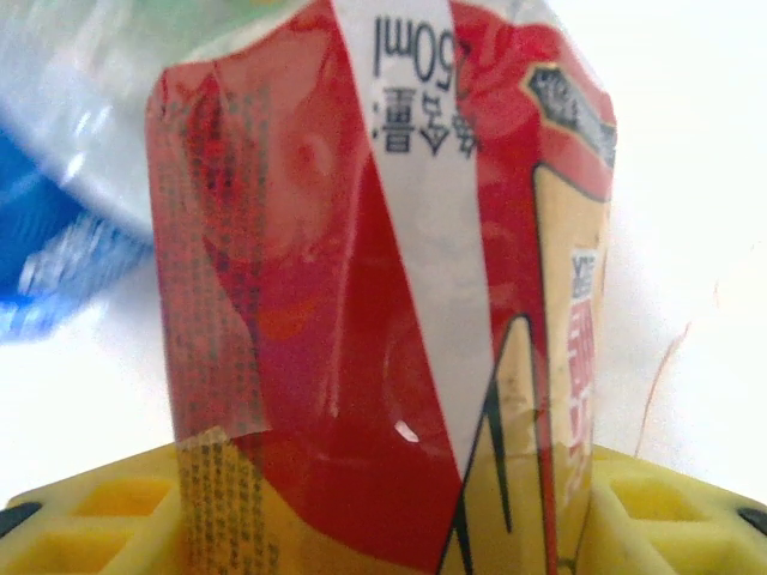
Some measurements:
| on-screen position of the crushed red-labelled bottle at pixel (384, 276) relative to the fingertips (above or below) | above |
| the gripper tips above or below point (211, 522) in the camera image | above |
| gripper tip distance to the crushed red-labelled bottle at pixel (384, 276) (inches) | 2.1 |
